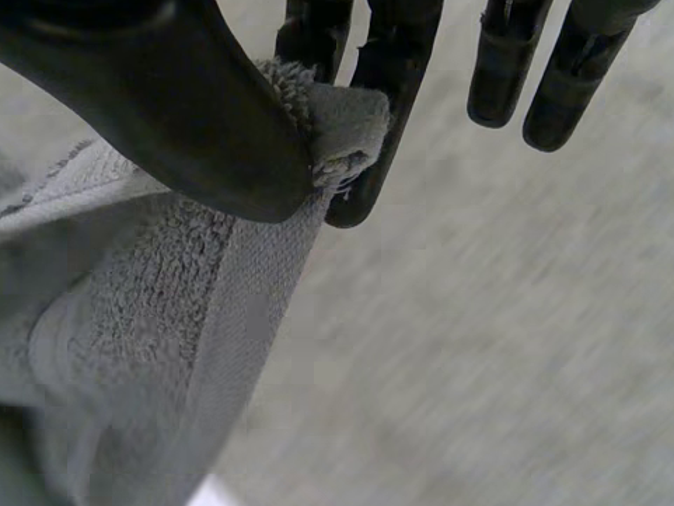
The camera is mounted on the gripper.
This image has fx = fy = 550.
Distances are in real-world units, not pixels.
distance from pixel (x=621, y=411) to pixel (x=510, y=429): 10 centimetres
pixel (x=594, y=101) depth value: 53 centimetres
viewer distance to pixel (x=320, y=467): 54 centimetres
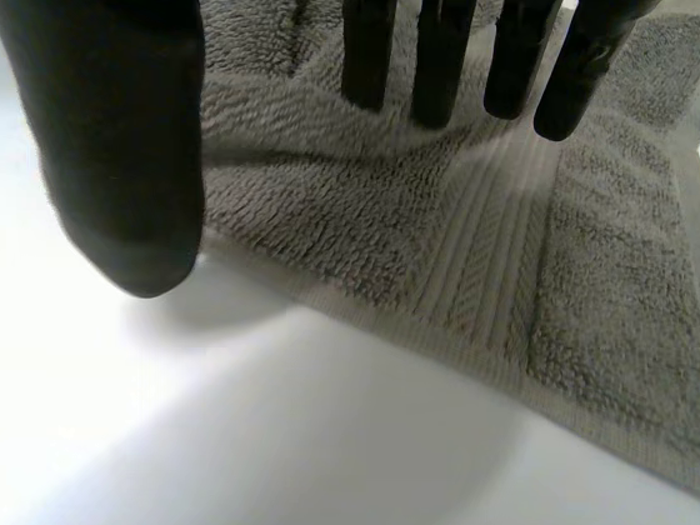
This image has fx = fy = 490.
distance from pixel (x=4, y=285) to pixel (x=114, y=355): 3 centimetres
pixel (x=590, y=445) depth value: 12 centimetres
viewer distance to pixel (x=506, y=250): 16 centimetres
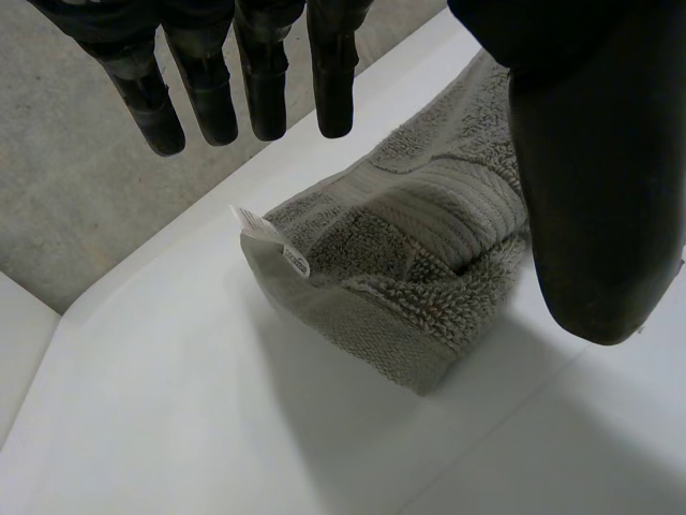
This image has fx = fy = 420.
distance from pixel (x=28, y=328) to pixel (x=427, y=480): 53 centimetres
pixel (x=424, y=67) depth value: 47 centimetres
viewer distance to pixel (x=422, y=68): 47 centimetres
